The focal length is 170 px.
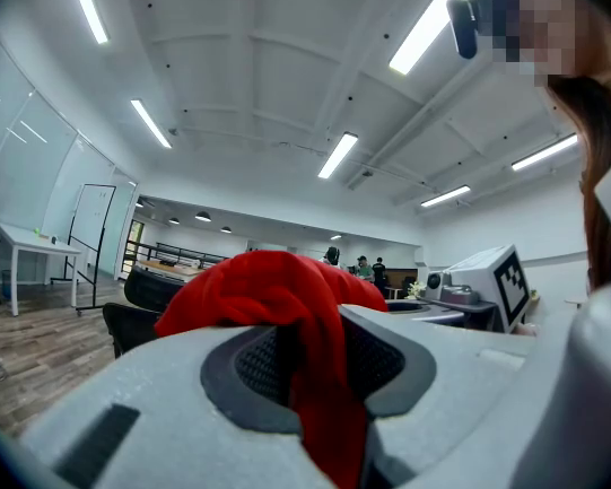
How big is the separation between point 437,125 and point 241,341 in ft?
11.864

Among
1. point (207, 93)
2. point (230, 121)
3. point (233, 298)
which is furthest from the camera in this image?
point (230, 121)

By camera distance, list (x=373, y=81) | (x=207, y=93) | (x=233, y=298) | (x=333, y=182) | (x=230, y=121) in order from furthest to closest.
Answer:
(x=333, y=182)
(x=230, y=121)
(x=207, y=93)
(x=373, y=81)
(x=233, y=298)

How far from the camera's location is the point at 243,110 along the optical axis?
8.573ft

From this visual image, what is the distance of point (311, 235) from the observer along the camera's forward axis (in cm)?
531.9

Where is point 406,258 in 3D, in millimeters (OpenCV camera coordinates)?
(3502, 540, 5436)

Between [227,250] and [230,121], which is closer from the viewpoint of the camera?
[230,121]

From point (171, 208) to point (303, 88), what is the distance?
5352mm

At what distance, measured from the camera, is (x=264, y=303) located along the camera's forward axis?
0.089 metres

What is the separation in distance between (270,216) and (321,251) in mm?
2022

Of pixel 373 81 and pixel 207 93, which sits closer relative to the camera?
pixel 373 81

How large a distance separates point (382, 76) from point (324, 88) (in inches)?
36.75

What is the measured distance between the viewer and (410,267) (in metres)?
5.406

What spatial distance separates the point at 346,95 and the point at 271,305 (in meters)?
3.112

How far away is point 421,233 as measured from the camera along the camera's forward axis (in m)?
5.044

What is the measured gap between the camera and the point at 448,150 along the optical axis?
243.3 centimetres

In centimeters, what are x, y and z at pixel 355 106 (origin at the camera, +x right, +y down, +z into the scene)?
(82.1, -230.4, 224.3)

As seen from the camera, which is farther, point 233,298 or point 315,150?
point 315,150

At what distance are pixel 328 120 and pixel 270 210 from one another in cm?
246.9

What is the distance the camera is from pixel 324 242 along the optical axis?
5.360 m

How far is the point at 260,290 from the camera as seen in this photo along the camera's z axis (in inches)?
3.59

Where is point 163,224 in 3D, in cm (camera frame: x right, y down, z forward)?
(-471.7, -55.1, 474.3)

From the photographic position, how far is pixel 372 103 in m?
2.099
